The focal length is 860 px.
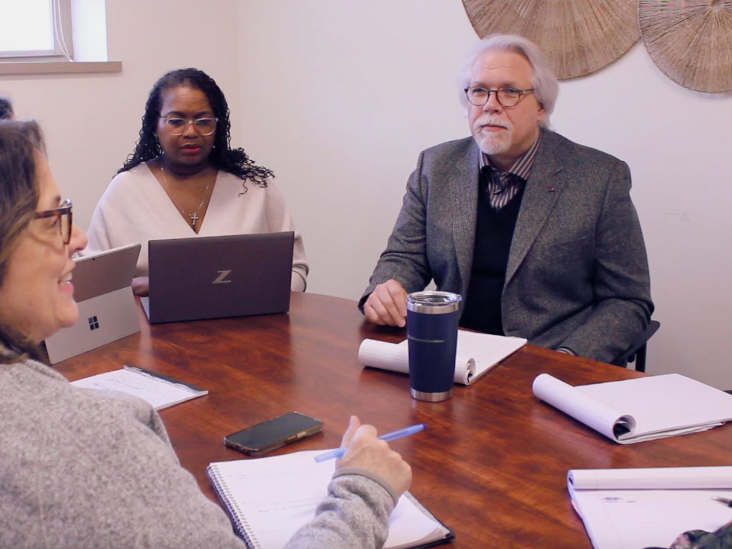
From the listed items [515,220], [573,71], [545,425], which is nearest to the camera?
[545,425]

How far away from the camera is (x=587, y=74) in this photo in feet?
9.33

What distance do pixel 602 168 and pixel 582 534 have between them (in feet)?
4.72

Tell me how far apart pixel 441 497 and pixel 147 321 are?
1.10m

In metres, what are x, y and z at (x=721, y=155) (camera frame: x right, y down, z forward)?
(1.07, -0.36, 2.58)

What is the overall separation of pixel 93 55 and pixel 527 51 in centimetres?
192

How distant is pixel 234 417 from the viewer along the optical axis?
1467 mm

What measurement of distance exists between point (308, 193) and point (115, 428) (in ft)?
10.1

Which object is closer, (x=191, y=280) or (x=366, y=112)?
(x=191, y=280)

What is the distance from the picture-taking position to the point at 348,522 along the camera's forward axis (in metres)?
1.03

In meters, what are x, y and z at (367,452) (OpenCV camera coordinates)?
(0.00, 0.24, 1.14)

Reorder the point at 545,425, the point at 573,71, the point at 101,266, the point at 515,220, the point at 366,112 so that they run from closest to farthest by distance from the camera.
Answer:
the point at 545,425, the point at 101,266, the point at 515,220, the point at 573,71, the point at 366,112

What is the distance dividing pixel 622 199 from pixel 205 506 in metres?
1.68

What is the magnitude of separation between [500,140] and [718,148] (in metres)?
0.73

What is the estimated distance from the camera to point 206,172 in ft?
8.98

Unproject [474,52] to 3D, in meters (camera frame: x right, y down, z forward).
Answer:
(0.32, -0.65, 2.50)

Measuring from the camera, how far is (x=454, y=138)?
3.24m

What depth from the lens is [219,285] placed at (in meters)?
2.03

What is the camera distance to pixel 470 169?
245 cm

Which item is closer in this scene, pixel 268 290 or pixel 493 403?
pixel 493 403

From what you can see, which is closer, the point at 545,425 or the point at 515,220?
the point at 545,425

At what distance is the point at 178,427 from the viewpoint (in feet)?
4.66

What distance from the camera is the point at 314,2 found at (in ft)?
12.0
